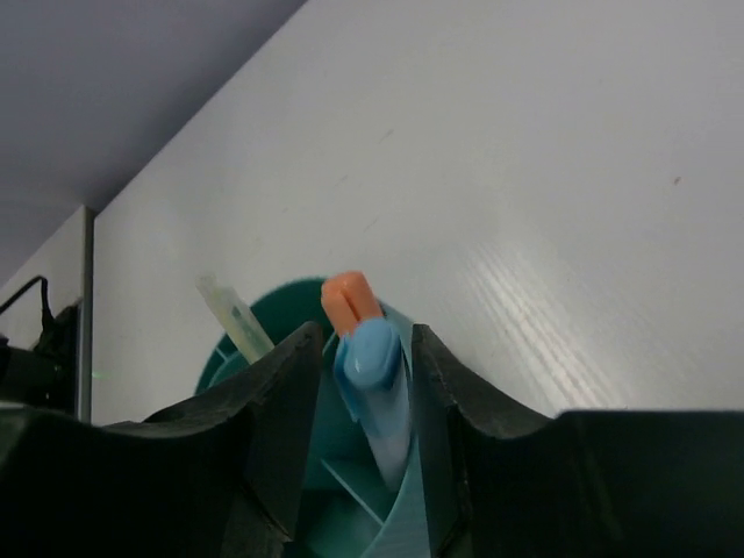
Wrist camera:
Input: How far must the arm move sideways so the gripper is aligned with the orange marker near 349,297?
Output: 0.009 metres to the left
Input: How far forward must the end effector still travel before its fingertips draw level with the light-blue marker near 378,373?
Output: 0.007 metres
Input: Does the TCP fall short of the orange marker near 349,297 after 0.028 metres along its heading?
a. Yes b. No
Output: a
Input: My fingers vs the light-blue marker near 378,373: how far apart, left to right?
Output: 0.004 metres to the right
